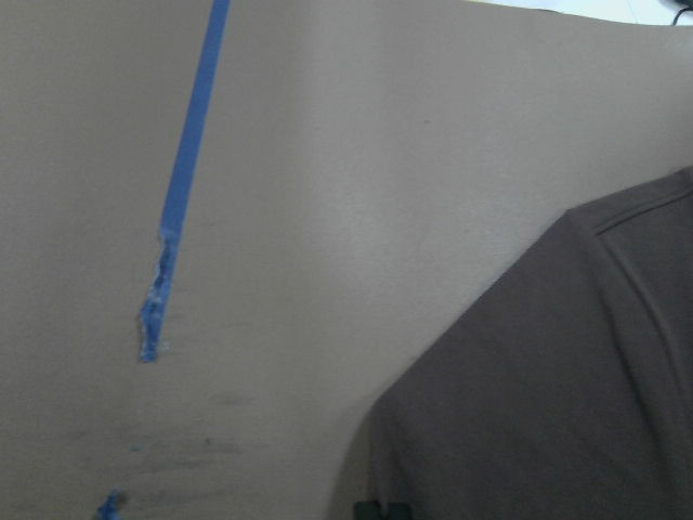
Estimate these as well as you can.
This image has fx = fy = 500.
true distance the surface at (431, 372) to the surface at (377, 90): 6.4 inches
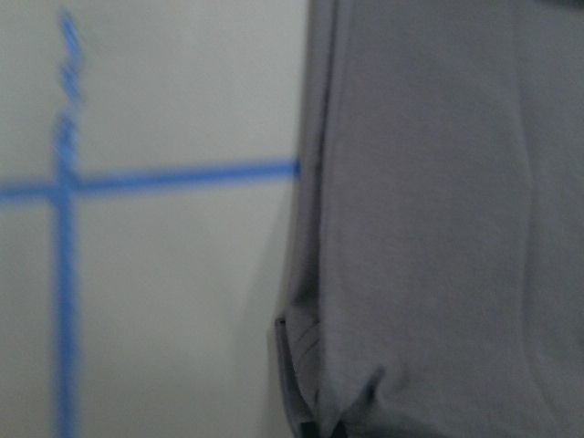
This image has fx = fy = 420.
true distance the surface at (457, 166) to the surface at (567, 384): 5.2 inches
